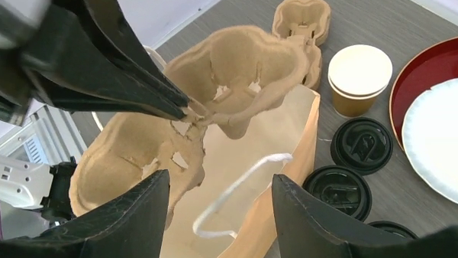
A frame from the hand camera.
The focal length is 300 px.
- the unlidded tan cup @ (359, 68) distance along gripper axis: 28.9 centimetres
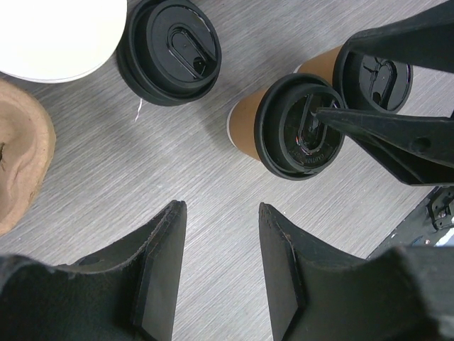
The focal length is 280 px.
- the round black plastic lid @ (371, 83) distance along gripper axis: 13.3 centimetres
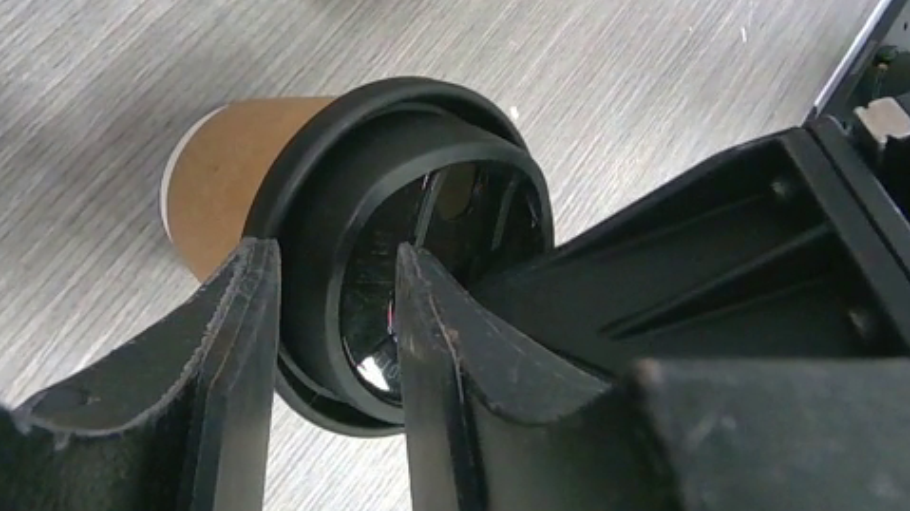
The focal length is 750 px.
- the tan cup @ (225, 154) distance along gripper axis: 4.9 centimetres
